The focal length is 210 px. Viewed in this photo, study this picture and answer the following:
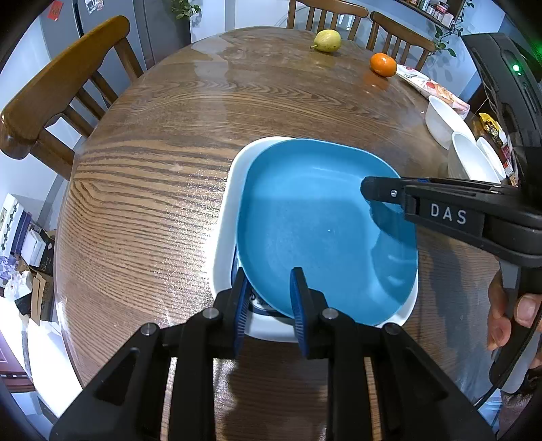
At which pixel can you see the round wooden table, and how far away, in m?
[163, 163], 0.172 m

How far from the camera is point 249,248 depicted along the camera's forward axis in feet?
0.41

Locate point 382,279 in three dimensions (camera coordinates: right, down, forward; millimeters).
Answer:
(78, 40, 128)

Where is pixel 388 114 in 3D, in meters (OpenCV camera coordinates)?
(0.176, -0.163, 0.250)

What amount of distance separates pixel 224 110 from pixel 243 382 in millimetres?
258

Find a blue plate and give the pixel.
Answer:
[311,221]

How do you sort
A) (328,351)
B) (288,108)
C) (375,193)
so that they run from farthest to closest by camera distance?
(288,108) > (375,193) > (328,351)

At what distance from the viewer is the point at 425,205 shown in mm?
72

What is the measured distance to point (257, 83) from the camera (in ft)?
0.78

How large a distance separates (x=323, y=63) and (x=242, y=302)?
1.329 feet

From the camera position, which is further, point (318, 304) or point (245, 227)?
point (245, 227)

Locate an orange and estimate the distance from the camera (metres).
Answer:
(383, 65), 0.286 metres

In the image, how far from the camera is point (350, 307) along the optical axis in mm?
119

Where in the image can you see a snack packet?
(430, 84)

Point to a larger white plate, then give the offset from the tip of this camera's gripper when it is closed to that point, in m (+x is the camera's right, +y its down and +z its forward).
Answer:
(226, 216), offset (-0.028, -0.038, -0.006)

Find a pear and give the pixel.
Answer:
(327, 41)

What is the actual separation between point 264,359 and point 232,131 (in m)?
0.20

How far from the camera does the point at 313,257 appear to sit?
134 millimetres

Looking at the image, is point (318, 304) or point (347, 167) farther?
point (347, 167)

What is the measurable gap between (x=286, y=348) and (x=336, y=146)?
15.2 cm

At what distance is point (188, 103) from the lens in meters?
0.21

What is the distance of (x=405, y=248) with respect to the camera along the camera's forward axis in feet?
0.42

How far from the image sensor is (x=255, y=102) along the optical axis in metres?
0.22
